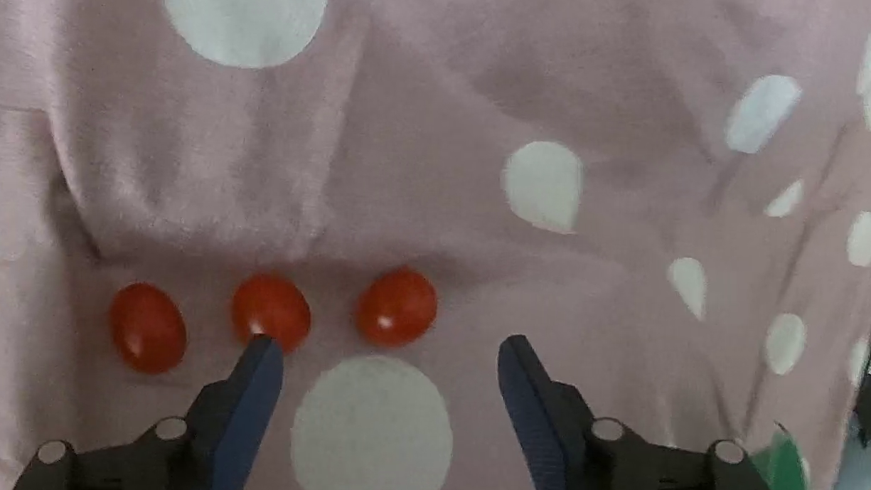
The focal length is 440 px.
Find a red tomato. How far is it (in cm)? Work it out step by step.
Position in the image: (397, 306)
Edges: (358, 328), (434, 290)
Apparent size = √((434 - 358)² + (328 - 290)²) = 85 px
True size ≈ 3.3 cm
Distance = focal length × true size / apparent size = 440 × 3.3 / 85 = 17.1 cm
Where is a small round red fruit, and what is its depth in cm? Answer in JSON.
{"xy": [267, 306], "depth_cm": 14.0}
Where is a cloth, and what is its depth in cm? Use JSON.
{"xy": [540, 39], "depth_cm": 18.7}
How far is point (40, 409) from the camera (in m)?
0.082
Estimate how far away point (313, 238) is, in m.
0.151
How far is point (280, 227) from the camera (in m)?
0.145
